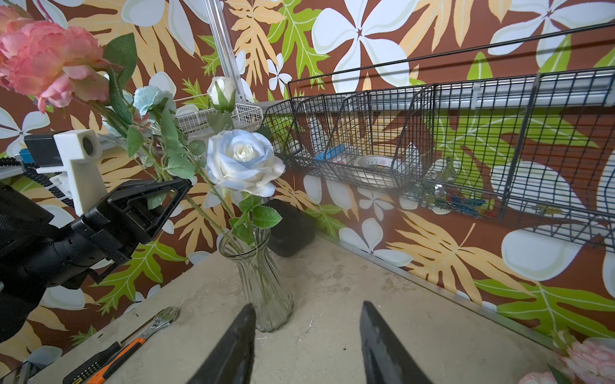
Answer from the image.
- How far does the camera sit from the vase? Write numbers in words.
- Forty-two centimetres.
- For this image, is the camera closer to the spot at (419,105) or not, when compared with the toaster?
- Not in view.
